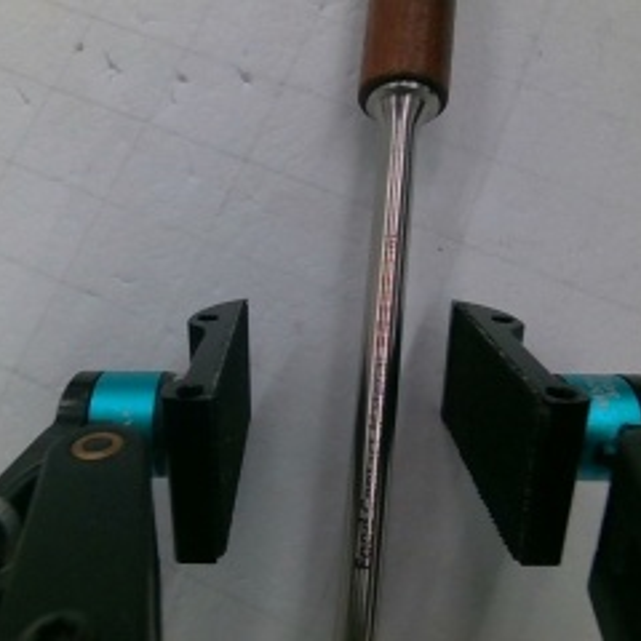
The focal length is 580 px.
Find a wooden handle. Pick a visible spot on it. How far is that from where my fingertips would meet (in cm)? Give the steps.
Where the fingertips would meet: at (343, 359), depth ~ 11.4 cm
Wooden handle: at (409, 28), depth ~ 10.7 cm
Ahead = object depth - fingertip depth = 10.7 - 11.4 = -0.7 cm
Right of the fingertips ~ 1.2 cm
Down from the fingertips ~ -6.2 cm
Total distance = sqrt(ahead**2 + right**2 + down**2) = sqrt((-0.7)**2 + 1.2**2 + (-6.2)**2) = 6.4 cm
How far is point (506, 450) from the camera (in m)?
0.075
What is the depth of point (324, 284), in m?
0.117
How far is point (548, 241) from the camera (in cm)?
11.8
